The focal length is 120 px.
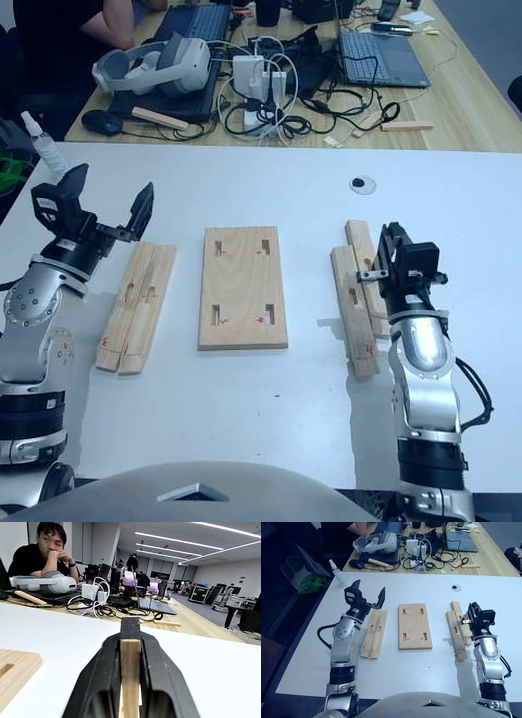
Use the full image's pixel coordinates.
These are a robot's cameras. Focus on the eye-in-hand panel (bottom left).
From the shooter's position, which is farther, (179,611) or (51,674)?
(179,611)

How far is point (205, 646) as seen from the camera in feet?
1.31

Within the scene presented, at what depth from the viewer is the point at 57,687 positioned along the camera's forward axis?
7.67 inches

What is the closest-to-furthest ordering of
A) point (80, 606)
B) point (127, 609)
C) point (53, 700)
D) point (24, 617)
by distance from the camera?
point (53, 700), point (24, 617), point (80, 606), point (127, 609)

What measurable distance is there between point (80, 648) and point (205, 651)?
13.59 inches

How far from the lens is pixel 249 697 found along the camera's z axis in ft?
0.77

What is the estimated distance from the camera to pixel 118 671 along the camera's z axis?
71mm

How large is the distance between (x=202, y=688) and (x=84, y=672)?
0.844ft

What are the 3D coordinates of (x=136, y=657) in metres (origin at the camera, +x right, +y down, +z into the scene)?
(0.004, 0.019, 0.077)

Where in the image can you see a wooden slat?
(130,685)

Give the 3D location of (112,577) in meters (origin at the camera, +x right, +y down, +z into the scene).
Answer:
(-0.155, -0.436, 1.089)

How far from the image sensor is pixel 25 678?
0.19 metres

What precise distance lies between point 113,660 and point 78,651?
0.24 meters

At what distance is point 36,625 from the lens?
349 millimetres

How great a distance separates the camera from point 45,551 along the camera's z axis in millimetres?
939

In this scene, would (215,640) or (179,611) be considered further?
(179,611)

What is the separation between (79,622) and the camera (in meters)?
0.41
